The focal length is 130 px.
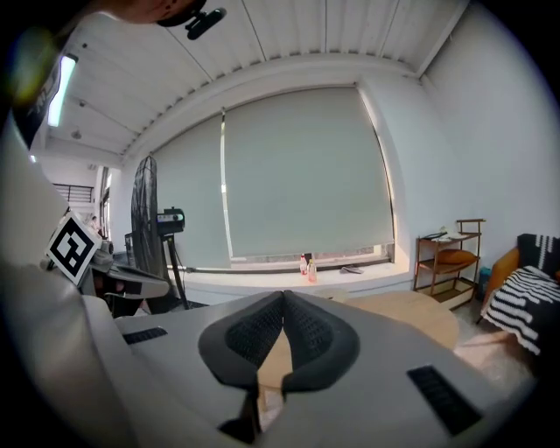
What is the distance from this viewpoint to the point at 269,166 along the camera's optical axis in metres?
1.462

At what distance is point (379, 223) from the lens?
126.0 cm

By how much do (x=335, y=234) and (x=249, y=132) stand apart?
1.640 metres

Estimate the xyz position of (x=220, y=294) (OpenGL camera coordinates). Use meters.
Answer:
(-0.720, -0.831, -1.376)

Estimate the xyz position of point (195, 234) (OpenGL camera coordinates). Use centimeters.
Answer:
(-122.2, -14.3, -169.9)

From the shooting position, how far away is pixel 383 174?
48.46 inches

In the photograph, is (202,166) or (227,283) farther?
(202,166)

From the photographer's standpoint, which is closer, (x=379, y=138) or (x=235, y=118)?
(x=379, y=138)

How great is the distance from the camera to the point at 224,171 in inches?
62.05

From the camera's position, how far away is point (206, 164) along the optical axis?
64.30 inches

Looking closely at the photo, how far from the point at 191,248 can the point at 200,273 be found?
421 millimetres

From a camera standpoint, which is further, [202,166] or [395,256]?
[202,166]

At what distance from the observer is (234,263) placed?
1723 millimetres

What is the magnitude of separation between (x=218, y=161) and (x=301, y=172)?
112.2 cm

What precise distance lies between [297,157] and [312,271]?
1229mm

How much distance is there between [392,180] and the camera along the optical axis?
1164 millimetres

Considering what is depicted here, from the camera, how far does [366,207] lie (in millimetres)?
1284
